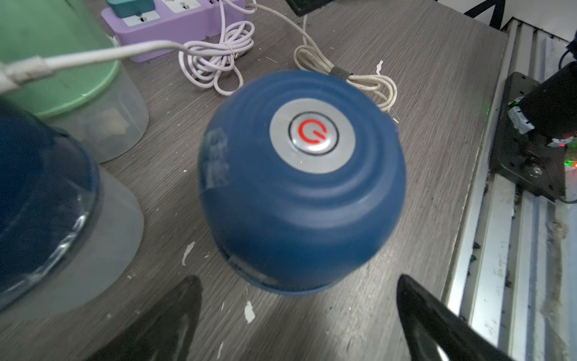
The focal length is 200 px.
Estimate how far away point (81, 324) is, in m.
0.123
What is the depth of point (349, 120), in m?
0.077
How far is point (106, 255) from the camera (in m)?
0.114
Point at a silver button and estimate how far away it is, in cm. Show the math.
Location: (313, 133)
Edges: (289, 133), (337, 133)
Span in the image = 337 - 289 = 48 px
Physical span ~ 1.8 cm
Depth = focal length * physical span / span in the image = 200 * 1.8 / 48 = 7.5 cm
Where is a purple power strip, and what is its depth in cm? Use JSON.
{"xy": [181, 21], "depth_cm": 23.3}
